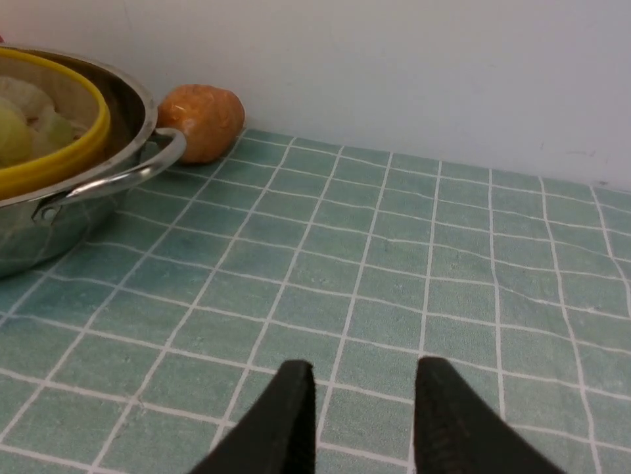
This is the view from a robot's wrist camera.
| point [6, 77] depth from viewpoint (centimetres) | 48.3 |
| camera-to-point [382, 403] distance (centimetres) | 32.9 |
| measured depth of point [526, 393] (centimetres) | 34.5 |
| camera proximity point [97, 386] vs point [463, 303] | point [97, 386] |
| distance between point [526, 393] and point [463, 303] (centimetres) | 8.2 |
